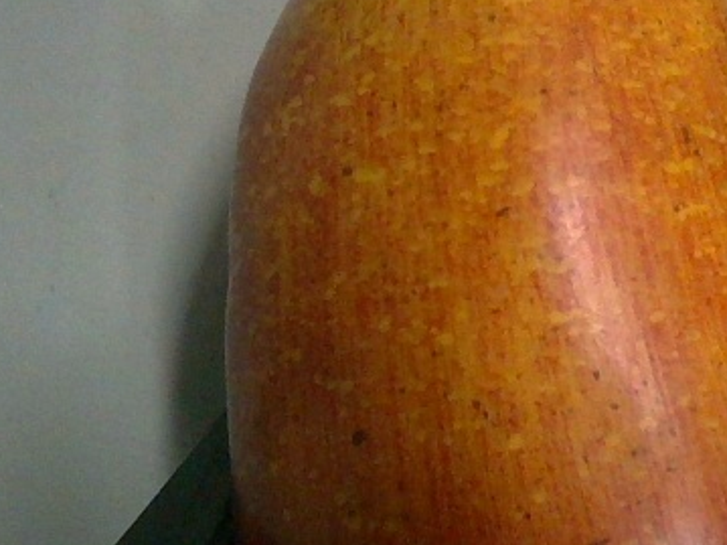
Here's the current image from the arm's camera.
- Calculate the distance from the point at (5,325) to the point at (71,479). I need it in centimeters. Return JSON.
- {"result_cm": 2.2}
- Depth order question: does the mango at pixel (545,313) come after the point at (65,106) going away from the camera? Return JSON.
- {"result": false}
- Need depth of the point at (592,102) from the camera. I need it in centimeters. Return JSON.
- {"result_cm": 5.8}
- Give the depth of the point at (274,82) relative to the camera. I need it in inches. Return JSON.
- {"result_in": 2.8}
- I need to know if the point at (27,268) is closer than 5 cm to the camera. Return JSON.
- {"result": false}
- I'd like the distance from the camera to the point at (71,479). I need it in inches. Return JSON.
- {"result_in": 4.5}
